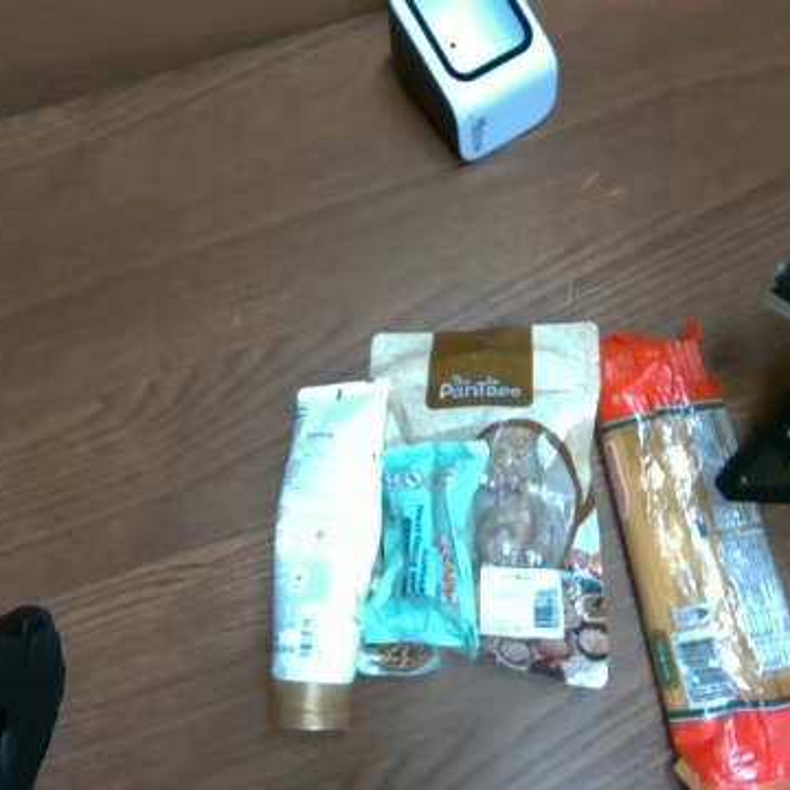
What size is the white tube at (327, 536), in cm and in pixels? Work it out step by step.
Physical size ≈ 21.4 cm
Endpoints: (314, 729), (339, 384)
Apparent size = √((339 − 314)² + (729 − 384)²) = 346 px
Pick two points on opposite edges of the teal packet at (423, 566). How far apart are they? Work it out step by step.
Physical size ≈ 12.0 cm
Endpoints: (420, 641), (430, 444)
Apparent size = √((430 − 420)² + (641 − 444)²) = 197 px
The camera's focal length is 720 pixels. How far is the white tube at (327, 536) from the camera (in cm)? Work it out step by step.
Depth = focal length × physical size ÷ apparent size = 720 × 21.4 ÷ 346 = 44.5 cm
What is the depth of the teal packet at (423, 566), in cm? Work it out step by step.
Depth = focal length × physical size ÷ apparent size = 720 × 12.0 ÷ 197 = 43.9 cm
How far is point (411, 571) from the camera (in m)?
0.429
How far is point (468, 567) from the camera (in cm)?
43.3
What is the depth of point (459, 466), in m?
0.451
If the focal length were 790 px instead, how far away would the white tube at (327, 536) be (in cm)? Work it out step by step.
Depth = focal length × physical size ÷ apparent size = 790 × 21.4 ÷ 346 = 48.9 cm
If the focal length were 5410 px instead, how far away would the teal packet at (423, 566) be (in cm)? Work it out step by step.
Depth = focal length × physical size ÷ apparent size = 5410 × 12.0 ÷ 197 = 329.5 cm
